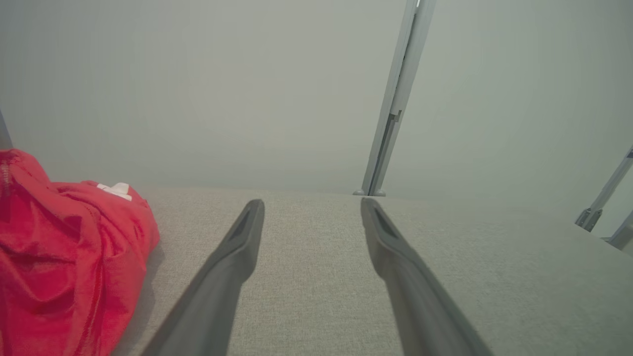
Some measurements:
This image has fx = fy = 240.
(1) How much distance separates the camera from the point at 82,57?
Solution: 485 millimetres.
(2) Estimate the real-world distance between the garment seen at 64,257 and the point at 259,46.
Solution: 506 millimetres.
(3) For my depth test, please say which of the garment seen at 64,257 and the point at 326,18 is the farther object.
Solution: The point at 326,18.
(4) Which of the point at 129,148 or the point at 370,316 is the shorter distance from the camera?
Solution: The point at 370,316.
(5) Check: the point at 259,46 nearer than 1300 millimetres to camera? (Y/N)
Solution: Y.
